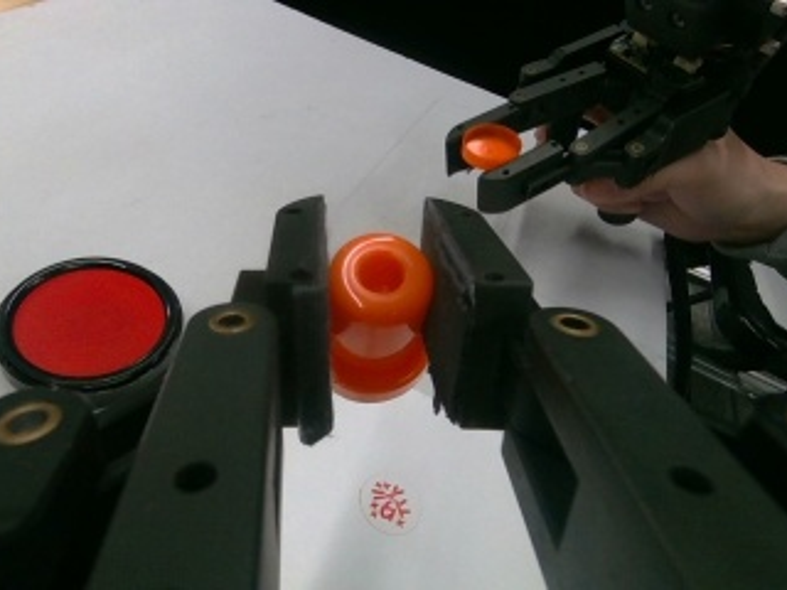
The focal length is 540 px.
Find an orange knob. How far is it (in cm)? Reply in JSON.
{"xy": [382, 281], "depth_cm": 10.0}
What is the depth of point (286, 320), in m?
0.078
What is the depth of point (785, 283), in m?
0.839
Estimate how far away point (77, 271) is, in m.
0.222
